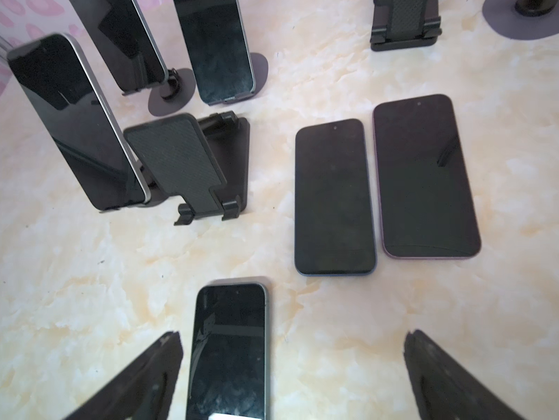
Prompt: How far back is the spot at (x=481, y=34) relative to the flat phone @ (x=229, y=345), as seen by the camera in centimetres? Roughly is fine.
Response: 3 centimetres.

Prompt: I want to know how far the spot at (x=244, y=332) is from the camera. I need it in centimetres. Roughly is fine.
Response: 20 centimetres.

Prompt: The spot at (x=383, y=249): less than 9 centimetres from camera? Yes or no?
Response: No.

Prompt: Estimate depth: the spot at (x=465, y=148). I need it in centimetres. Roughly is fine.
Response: 21 centimetres.

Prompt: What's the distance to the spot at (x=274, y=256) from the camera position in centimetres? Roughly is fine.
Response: 23 centimetres.

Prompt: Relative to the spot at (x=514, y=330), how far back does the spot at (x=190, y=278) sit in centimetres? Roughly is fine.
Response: 9 centimetres.

